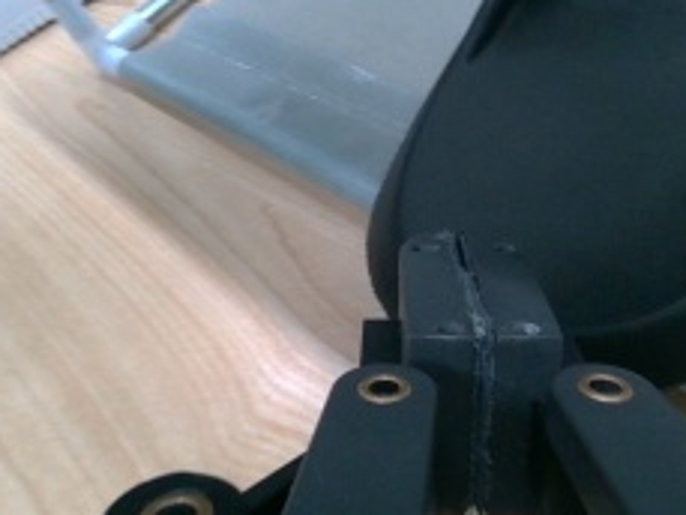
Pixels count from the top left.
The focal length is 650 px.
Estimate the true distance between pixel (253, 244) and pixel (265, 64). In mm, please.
Roughly 76 mm in a straight line.
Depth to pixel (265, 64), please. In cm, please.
That's 23.6 cm.
